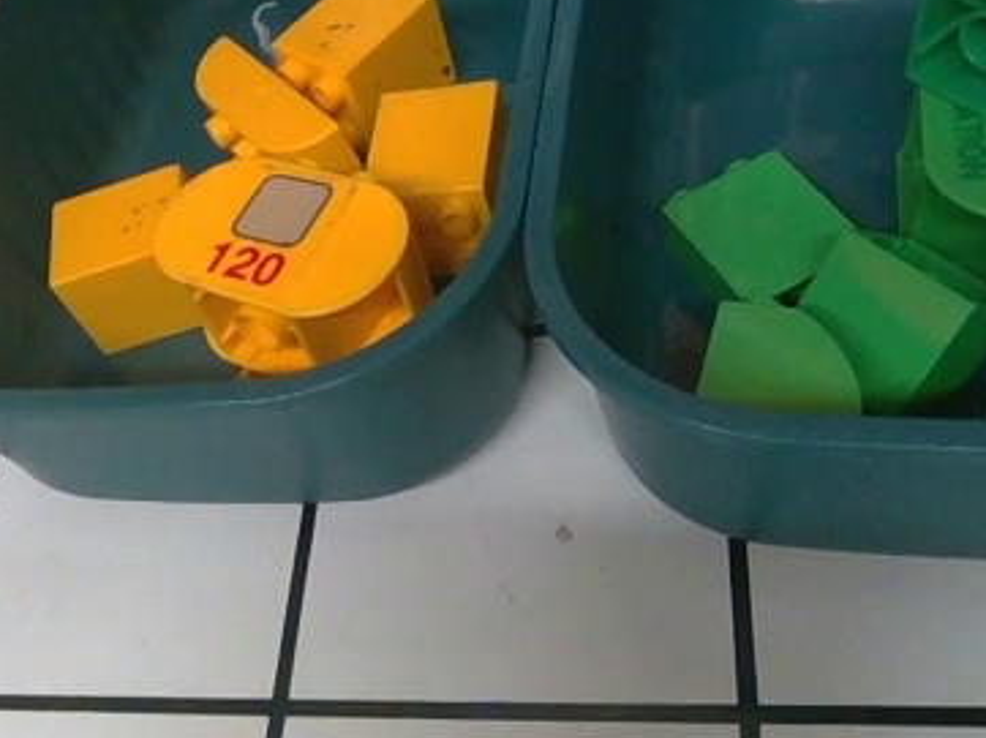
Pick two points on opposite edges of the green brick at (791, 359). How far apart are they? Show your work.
True size ≈ 2.6 cm
Edges: (710, 346), (850, 369)
Size in the image = √((850 − 710)² + (369 − 346)²) = 142 px
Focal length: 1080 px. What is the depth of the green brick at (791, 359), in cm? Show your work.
Distance from the camera = focal length × true size / size in the image = 1080 × 2.6 / 142 = 19.8 cm
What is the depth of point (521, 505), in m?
0.25
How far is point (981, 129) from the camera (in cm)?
22.2
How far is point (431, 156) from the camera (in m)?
0.27
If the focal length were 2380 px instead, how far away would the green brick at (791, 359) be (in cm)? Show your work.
Distance from the camera = focal length × true size / size in the image = 2380 × 2.6 / 142 = 43.6 cm
